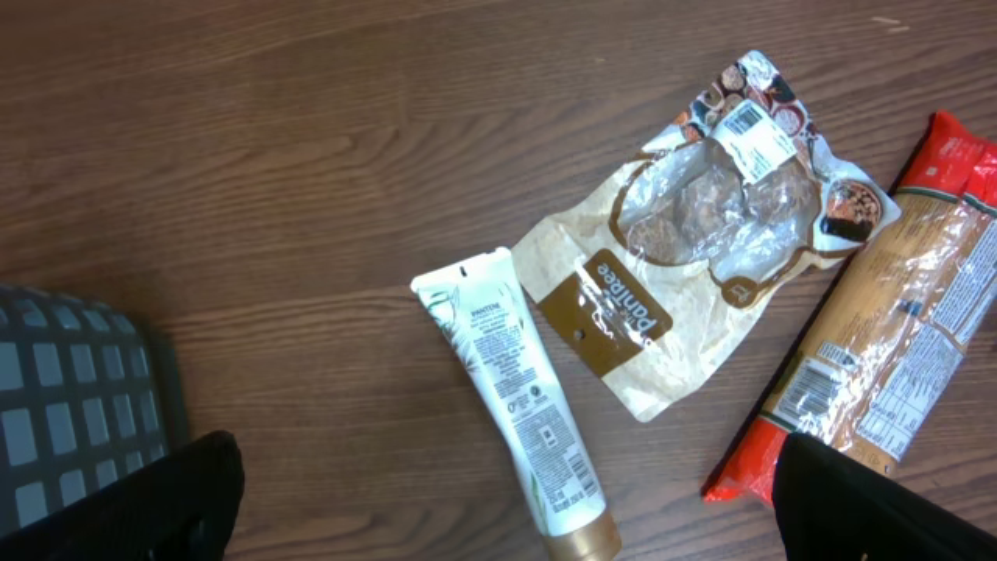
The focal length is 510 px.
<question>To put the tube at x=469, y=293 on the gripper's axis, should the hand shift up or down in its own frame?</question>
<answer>To aim directly at the tube at x=469, y=293, the end effector must shift, in its own frame, down.</answer>
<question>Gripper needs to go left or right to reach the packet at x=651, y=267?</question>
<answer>Right, I think.</answer>
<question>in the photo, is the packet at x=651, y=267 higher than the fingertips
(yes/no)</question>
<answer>Yes.</answer>
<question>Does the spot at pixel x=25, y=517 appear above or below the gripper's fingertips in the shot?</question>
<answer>The spot at pixel x=25, y=517 appears below the gripper's fingertips in the shot.</answer>
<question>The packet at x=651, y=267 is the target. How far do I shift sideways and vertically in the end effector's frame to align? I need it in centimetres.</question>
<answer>Shift 10.0 cm to the right and 6.6 cm down.</answer>
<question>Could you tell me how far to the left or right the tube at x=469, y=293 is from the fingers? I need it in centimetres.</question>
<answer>2.1 cm to the left or so.</answer>
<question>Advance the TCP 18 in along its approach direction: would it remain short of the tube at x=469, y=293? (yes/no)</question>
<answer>No.</answer>
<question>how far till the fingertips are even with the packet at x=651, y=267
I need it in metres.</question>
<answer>0.235 m more.</answer>
